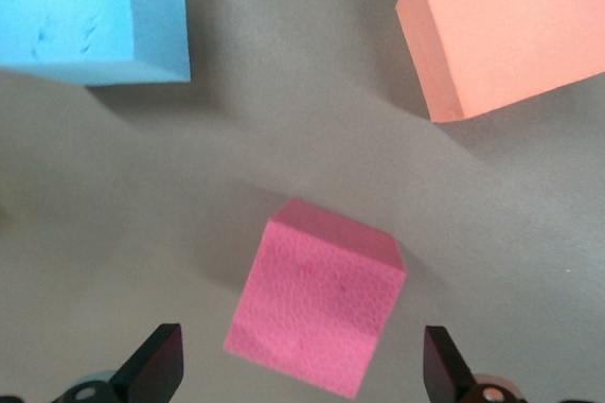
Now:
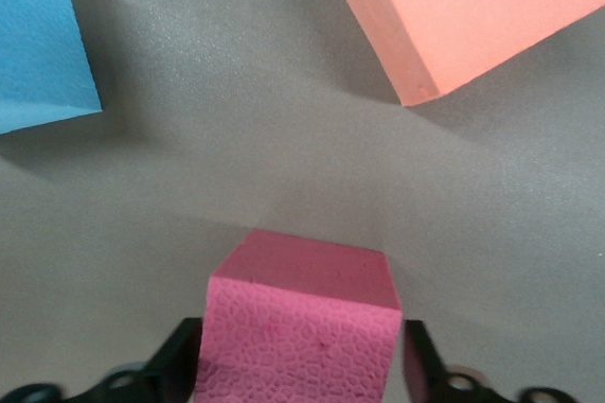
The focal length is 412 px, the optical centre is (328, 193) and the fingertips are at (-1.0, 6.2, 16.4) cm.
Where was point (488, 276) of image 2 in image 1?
[475, 271]
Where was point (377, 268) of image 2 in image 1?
[389, 244]
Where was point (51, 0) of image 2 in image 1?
out of view
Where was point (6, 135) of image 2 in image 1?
[110, 86]
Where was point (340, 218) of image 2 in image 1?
[364, 202]
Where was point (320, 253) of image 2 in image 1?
[345, 225]
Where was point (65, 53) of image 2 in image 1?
[176, 31]
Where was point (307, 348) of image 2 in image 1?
[330, 288]
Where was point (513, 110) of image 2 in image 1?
[519, 141]
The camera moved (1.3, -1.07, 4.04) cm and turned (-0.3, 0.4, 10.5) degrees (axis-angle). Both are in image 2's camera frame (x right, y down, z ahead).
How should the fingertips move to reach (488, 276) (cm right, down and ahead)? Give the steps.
Same point in image 1: (475, 271)
Lens distortion: small
Without the rotation = (475, 271) rotated by (0.3, -0.4, -10.5) degrees = (483, 241)
Disparity in y = 241 − 276 = -35 px
Pixels from centre = 241 − 193 = 48 px
Depth = (focal length × move down − pixels from centre × move ahead) ÷ disparity = (412 × (-1.07) − 48 × 4.04) ÷ (-35) = (-440.84 − 193.92) ÷ (-35) = -634.76 ÷ (-35) = 18.1 cm
Right of the camera = (x − centre x) × depth ÷ focal length = (488 − 328) × 18.1 ÷ 412 = 7.0 cm
Down from the camera = (y − centre y) × depth ÷ focal length = (276 − 193) × 18.1 ÷ 412 = 3.6 cm
From the fingertips = (right, down, depth) − fingertips = (7.0, 3.6, 18.1) − (-1.0, 6.2, 16.4) = (8.0, -2.6, 1.7) cm
Between the fingers? no
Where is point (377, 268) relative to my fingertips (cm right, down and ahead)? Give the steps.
Same point in image 1: (389, 244)
Lens distortion: small
Without the rotation = (389, 244) rotated by (0.3, -0.4, -10.5) degrees = (394, 230)
Disparity in y = 230 − 268 = -38 px
Pixels from centre = 230 − 193 = 37 px
Depth = (focal length × move down − pixels from centre × move ahead) ÷ disparity = (412 × (-1.07) − 37 × 4.04) ÷ (-38) = (-440.84 − 149.48) ÷ (-38) = -590.32 ÷ (-38) = 15.5 cm
Right of the camera = (x − centre x) × depth ÷ focal length = (377 − 328) × 15.5 ÷ 412 = 1.8 cm
Down from the camera = (y − centre y) × depth ÷ focal length = (268 − 193) × 15.5 ÷ 412 = 2.8 cm
From the fingertips = (right, down, depth) − fingertips = (1.8, 2.8, 15.5) − (-1.0, 6.2, 16.4) = (2.8, -3.4, -0.9) cm
Between the fingers? no
